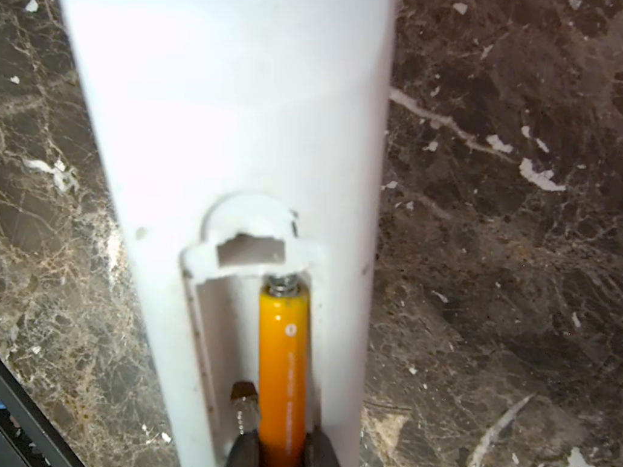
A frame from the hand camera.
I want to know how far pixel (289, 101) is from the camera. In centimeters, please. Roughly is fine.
6 cm
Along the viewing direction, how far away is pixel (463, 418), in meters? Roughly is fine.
0.19 m
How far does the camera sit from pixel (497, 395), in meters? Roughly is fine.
0.19 m
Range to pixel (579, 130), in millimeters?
189 mm
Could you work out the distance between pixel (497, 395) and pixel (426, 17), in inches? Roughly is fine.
6 in
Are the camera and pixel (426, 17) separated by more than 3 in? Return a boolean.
true
